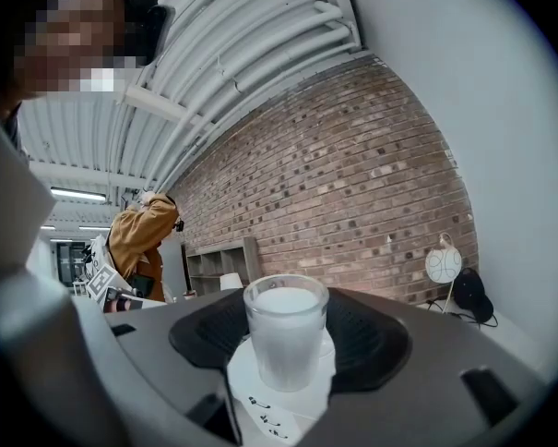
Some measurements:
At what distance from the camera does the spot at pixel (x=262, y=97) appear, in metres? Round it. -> 1.08 metres.
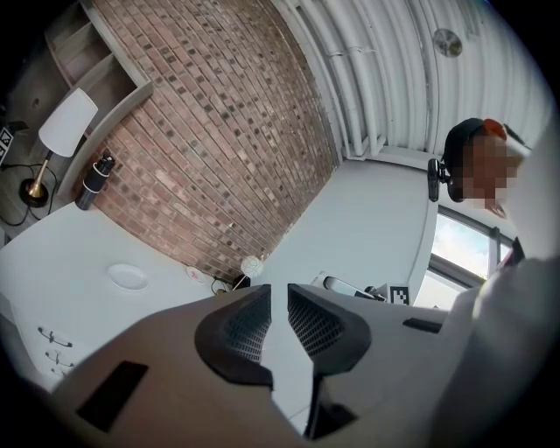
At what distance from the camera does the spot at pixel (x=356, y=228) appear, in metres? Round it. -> 1.06 metres.
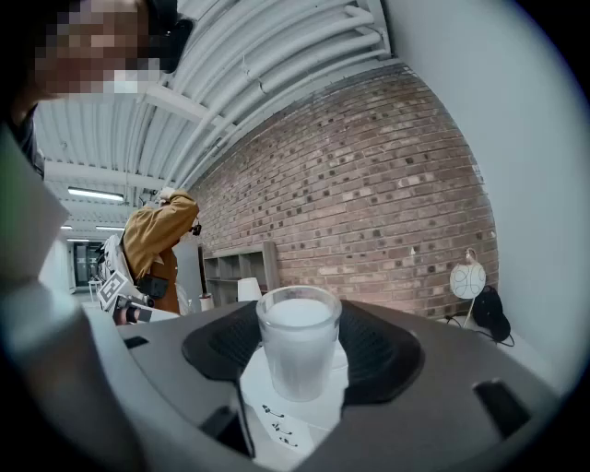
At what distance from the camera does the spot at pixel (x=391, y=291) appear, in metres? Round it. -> 0.63 metres.
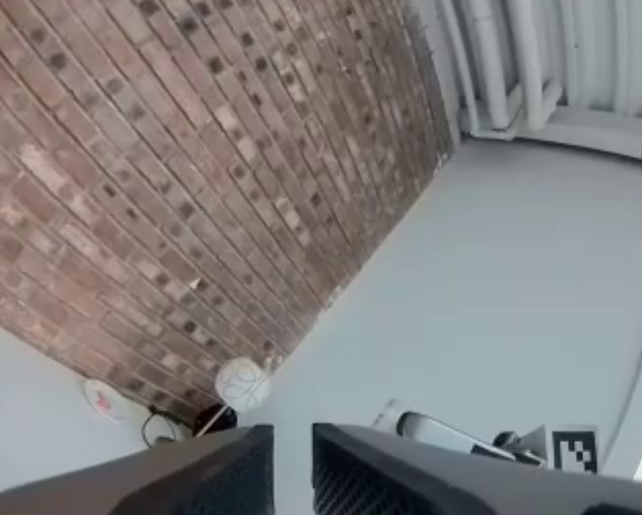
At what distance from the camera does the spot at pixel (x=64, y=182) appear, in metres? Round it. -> 0.53 metres.
